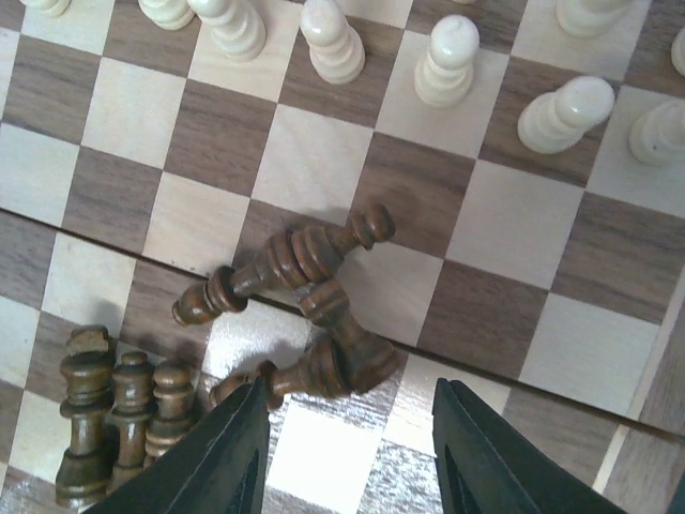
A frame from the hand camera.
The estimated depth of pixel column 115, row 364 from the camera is 13 cm.
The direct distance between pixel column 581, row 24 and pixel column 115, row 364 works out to 17 cm.
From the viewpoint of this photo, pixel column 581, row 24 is 11 cm away.
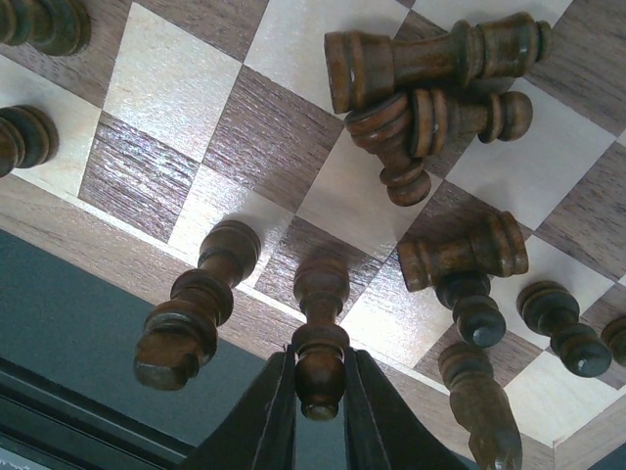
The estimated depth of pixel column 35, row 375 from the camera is 19 cm.
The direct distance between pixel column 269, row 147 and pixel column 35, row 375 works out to 17 cm.
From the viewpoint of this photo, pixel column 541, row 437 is 14 cm away.
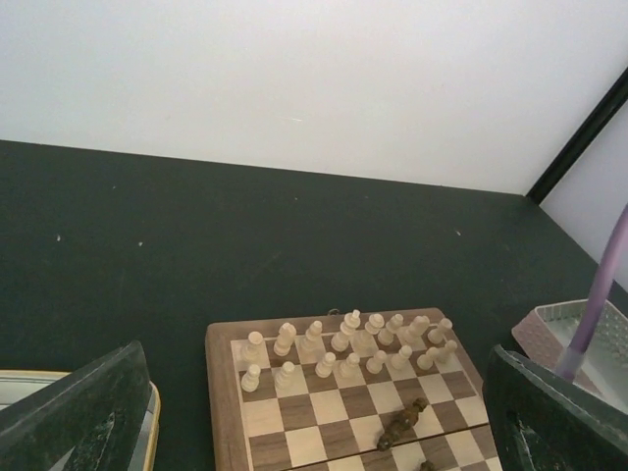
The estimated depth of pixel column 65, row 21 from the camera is 47 cm.
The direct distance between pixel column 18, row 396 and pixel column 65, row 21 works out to 44 cm.
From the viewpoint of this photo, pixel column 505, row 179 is 88 cm away.
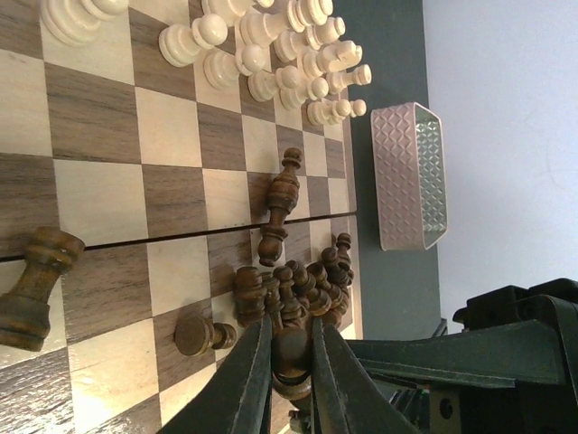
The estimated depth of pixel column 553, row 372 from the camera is 11 cm.
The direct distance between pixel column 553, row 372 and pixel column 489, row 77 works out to 74 cm.
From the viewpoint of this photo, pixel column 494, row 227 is 70 cm away.
